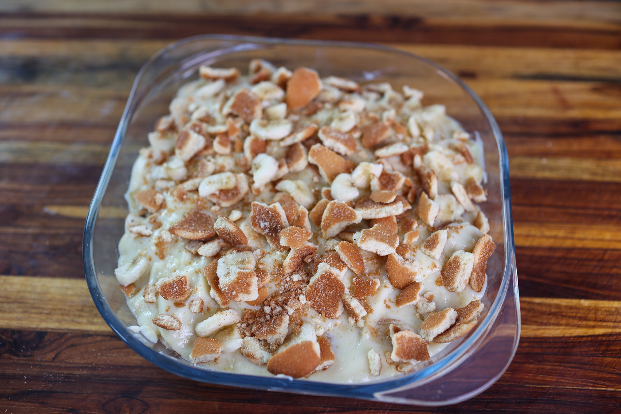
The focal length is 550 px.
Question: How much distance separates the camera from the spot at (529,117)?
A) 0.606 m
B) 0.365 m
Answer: B

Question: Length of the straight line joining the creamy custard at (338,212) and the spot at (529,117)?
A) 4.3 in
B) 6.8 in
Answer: B

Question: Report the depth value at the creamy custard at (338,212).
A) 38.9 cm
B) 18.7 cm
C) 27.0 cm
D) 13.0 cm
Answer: C

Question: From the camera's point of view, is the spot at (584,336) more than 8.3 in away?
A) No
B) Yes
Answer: B

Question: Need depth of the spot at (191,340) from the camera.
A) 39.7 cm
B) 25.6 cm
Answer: B

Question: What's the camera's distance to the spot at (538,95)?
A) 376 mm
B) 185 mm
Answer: A

